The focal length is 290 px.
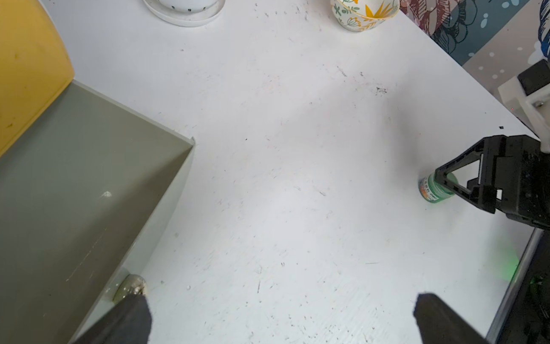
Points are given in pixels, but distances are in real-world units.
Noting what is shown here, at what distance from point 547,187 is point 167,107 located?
0.39 m

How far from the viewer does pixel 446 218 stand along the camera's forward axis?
375 mm

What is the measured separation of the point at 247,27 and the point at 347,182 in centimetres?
26.3

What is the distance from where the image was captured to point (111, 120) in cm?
24.3

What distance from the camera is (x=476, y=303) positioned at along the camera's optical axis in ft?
1.12

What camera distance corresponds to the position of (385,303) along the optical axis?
1.049 ft

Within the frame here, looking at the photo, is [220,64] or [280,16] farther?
[280,16]

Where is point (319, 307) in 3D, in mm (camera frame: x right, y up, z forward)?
(46, -127, 305)

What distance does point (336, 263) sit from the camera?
324 mm

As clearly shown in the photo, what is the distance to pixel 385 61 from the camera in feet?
1.51

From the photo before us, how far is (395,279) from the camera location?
0.33m

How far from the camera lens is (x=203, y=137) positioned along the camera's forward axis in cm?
34.3

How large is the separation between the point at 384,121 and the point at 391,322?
24.2 centimetres

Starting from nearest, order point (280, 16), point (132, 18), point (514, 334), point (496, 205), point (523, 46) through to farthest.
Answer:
point (496, 205)
point (514, 334)
point (132, 18)
point (280, 16)
point (523, 46)

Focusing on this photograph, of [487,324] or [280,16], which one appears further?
[280,16]

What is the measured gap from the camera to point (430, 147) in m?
0.41

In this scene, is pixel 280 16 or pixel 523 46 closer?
pixel 280 16

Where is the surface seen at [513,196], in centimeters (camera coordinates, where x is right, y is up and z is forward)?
(20.4, -1.9, 24.0)

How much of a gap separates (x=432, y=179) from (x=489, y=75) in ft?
1.14

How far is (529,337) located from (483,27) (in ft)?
1.56

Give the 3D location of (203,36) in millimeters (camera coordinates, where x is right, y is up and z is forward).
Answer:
(-102, 182, 397)

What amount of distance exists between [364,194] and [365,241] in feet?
0.18

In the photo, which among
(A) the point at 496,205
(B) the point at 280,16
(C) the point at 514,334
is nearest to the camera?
(A) the point at 496,205
